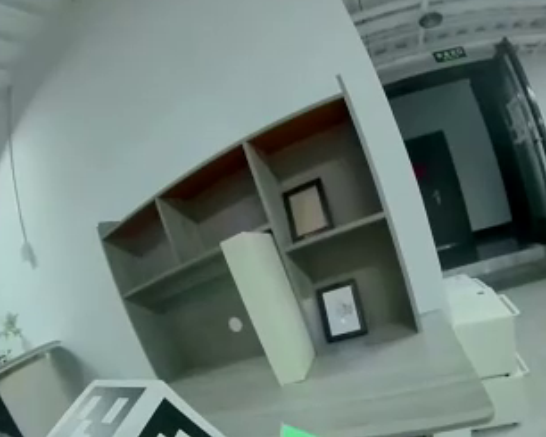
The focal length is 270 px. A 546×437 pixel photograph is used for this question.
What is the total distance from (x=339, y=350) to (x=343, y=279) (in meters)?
0.199

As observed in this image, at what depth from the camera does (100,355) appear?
1150mm

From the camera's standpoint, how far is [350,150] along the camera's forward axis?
69.8 centimetres

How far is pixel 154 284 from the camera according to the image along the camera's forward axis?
84.6cm

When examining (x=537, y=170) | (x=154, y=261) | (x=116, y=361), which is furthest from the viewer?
(x=537, y=170)

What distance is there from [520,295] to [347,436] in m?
2.640

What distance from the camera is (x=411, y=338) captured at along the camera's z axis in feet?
1.573

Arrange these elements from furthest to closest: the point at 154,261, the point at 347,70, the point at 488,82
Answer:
the point at 488,82
the point at 154,261
the point at 347,70

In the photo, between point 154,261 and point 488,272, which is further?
point 488,272

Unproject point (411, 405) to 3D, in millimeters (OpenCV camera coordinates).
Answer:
(179, 240, 262)

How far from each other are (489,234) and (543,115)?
7.641ft

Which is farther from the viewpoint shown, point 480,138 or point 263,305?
point 480,138

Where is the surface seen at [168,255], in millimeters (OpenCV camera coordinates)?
(-362, 115, 939)

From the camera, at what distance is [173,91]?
934 mm

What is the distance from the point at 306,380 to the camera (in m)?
0.472

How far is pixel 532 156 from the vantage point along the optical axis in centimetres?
209.8

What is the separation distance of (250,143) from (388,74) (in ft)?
9.285

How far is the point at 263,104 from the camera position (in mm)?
800

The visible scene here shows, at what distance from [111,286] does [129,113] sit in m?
0.668

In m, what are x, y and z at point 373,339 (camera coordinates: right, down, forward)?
(0.231, 0.274, 0.548)

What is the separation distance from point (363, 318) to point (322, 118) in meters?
0.508

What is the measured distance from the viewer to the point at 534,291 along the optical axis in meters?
1.695
